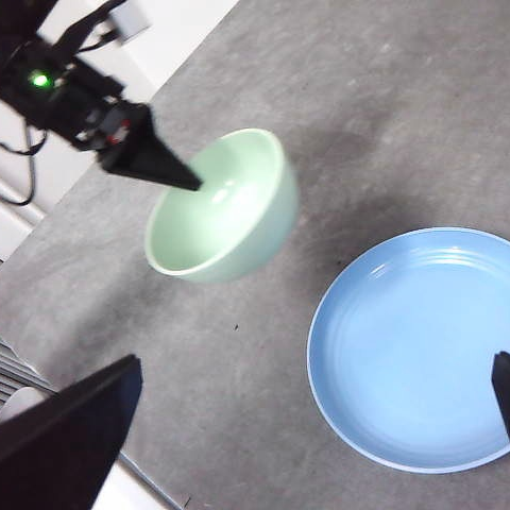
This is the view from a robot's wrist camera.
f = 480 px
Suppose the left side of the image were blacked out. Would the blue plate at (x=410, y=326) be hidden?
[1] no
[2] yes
1
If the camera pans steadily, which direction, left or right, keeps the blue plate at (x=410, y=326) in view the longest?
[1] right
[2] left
1
